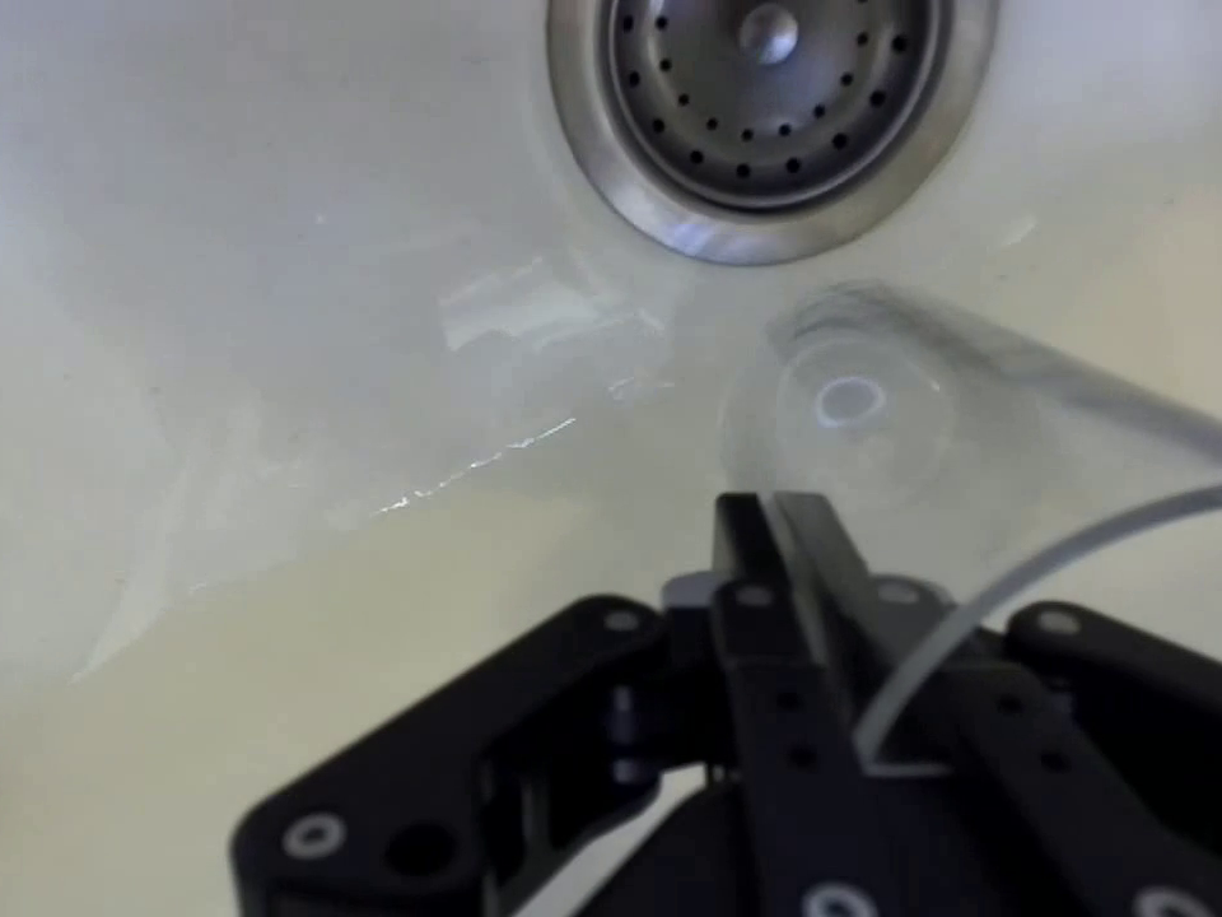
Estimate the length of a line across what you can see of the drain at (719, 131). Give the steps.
Real size ≈ 10.2 cm
Endpoints: (567, 131), (957, 131)
Apparent size = 957 - 567 = 390 px
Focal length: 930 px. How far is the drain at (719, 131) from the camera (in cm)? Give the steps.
Depth = focal length * real size / apparent size = 930 * 10.2 / 390 = 24.3 cm
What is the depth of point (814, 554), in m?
0.146
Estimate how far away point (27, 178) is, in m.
0.214
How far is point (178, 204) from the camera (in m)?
0.222
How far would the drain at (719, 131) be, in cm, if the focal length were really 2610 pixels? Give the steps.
Depth = focal length * real size / apparent size = 2610 * 10.2 / 390 = 68.3 cm
